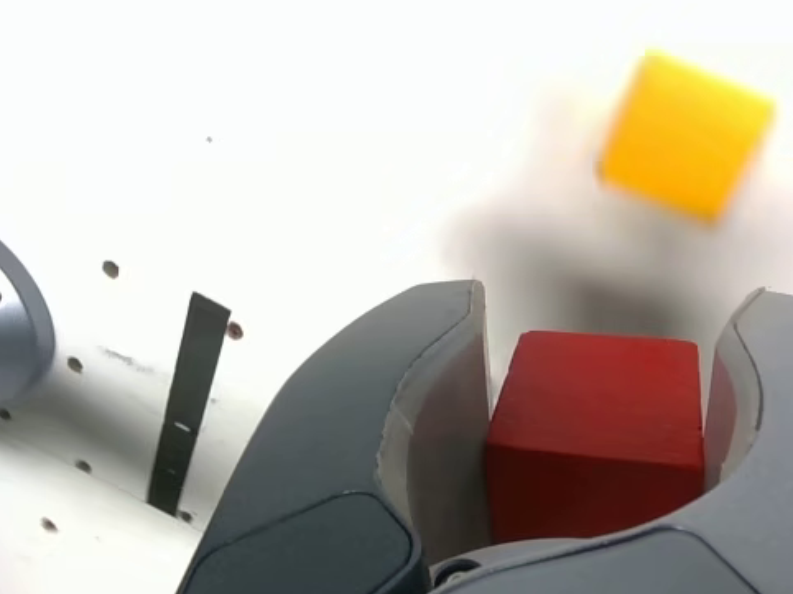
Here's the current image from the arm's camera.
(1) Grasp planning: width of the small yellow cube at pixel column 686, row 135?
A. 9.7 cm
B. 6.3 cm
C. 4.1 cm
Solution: C
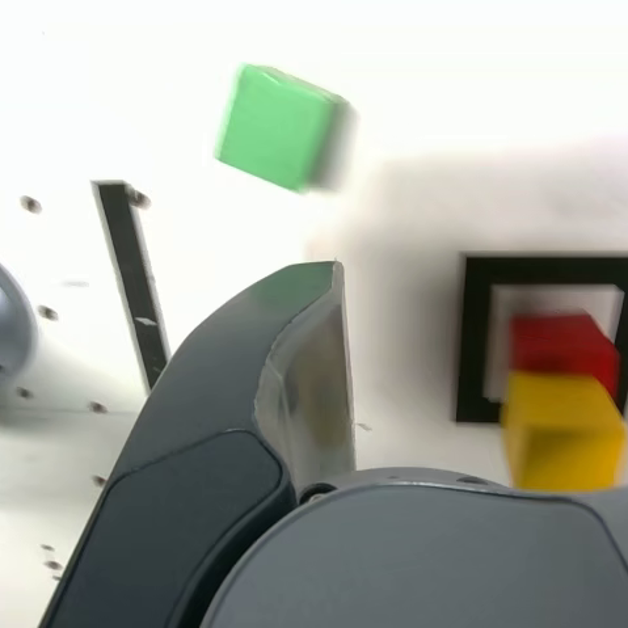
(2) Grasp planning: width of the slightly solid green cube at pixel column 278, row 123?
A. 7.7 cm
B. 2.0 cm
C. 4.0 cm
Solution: C
